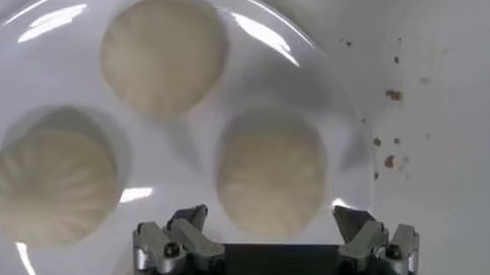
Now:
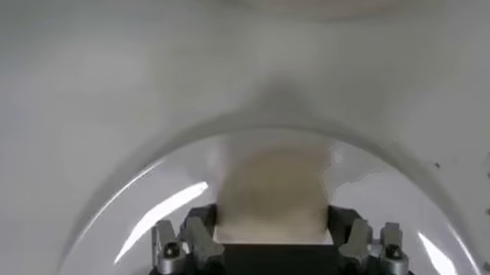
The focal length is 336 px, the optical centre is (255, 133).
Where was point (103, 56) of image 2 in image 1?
out of view
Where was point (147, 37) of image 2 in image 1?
out of view
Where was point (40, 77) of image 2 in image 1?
out of view
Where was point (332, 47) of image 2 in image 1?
out of view
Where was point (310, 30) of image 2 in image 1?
out of view
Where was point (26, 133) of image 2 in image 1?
out of view
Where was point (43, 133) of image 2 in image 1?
out of view
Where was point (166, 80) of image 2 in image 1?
out of view
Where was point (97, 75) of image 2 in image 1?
out of view
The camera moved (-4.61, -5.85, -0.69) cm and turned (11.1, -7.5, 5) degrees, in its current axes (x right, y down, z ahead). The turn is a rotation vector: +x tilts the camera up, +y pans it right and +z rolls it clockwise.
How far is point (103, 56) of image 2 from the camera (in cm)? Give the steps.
In image 1: out of view, so can't triangulate
Depth ≈ 29.9 cm
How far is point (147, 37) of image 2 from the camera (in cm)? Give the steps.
In image 1: out of view, so can't triangulate
Depth ≈ 30.2 cm
